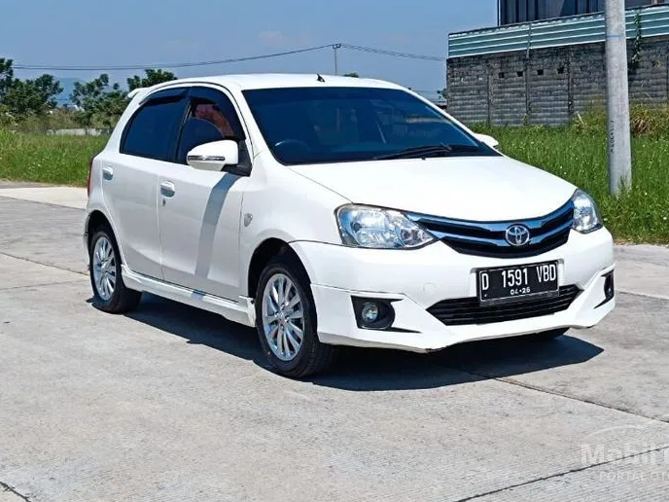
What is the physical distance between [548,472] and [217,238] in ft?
9.34

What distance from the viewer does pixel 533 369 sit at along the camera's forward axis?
20.6ft

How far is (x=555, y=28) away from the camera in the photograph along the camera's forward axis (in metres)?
35.0

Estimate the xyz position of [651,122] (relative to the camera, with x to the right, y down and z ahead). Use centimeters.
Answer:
(732, -297, 2615)

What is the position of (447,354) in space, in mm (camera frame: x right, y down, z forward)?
(661, 604, 6669)

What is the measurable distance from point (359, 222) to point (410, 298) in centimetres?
47

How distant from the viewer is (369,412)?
217 inches

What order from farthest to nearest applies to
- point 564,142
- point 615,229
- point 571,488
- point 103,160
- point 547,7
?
1. point 547,7
2. point 564,142
3. point 615,229
4. point 103,160
5. point 571,488

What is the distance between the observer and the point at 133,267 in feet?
25.7

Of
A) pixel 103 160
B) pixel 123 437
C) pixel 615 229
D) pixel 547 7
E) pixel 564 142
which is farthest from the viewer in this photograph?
pixel 547 7

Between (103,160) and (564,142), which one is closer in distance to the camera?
(103,160)

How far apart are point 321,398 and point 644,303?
11.0ft

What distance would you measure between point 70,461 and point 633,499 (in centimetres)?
230

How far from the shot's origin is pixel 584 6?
129ft

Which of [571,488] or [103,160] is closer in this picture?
[571,488]

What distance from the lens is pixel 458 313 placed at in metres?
5.72

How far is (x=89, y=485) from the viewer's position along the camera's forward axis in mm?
4513

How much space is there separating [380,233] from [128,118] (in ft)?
10.4

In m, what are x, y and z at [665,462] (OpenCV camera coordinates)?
(1.33, 0.85, 4.58)

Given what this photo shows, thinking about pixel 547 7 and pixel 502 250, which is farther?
pixel 547 7

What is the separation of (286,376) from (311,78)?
7.07ft

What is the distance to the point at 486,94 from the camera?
38.3 metres

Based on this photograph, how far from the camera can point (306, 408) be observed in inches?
220
